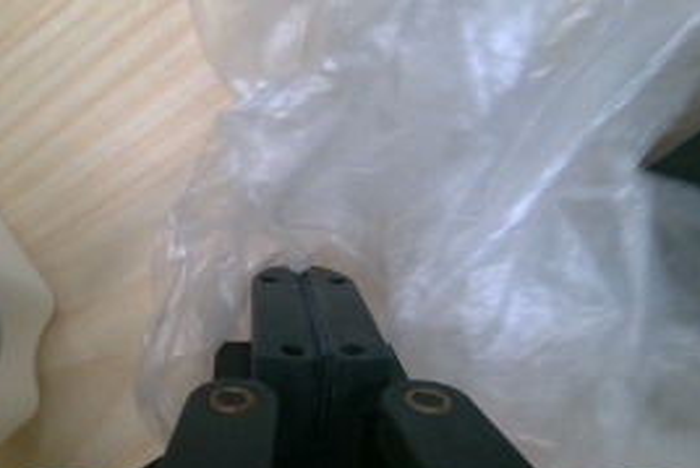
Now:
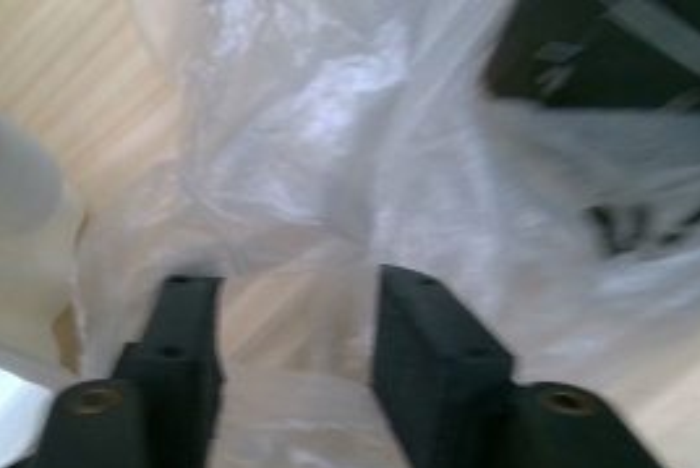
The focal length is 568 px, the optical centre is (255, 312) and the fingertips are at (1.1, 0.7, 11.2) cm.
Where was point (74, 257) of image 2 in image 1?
[33, 369]
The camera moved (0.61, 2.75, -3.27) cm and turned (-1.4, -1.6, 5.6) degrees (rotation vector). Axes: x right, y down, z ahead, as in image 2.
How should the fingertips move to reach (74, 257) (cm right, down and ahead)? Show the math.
Same point in image 1: (33, 369)
Lens distortion: small
With the camera's turn undone = (33, 369) rotated by (1.4, 1.6, -5.6) degrees = (57, 375)
Disparity in y = 375 - 257 = 118 px
Pixels from centre = 375 - 312 = 63 px
Depth = (focal length * move down - pixels from centre * move ahead) / disparity = (568 * 2.75 - 63 * (-3.27)) / 118 = (1562 - (-206.01)) / 118 = 1768.01 / 118 = 15.0 cm
Right of the camera = (x - centre x) * depth / focal length = (74 - 255) * 15.0 / 568 = -4.8 cm
Down from the camera = (y - centre y) * depth / focal length = (257 - 312) * 15.0 / 568 = -1.5 cm
From the fingertips = (right, down, depth) - fingertips = (-4.8, -1.5, 15.0) - (1.1, 0.7, 11.2) = (-5.9, -2.2, 3.8) cm
Between the fingers? no
